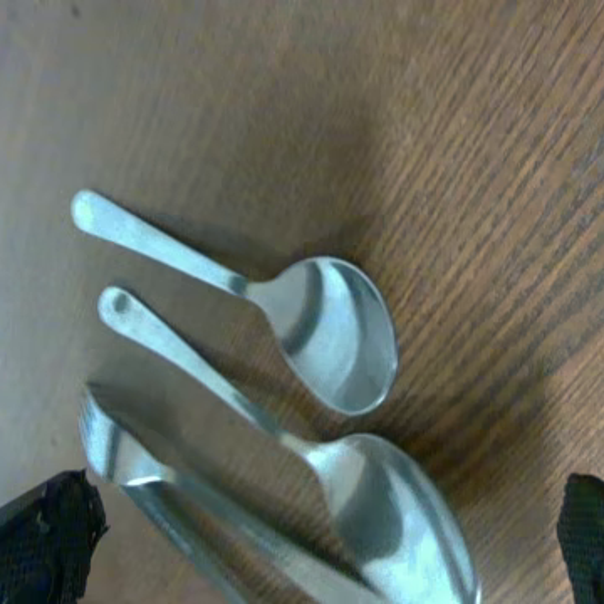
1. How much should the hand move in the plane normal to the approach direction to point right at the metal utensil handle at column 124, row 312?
88 millimetres to the left, then 32 millimetres down
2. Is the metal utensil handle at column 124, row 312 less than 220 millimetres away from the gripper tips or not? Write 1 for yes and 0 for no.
1
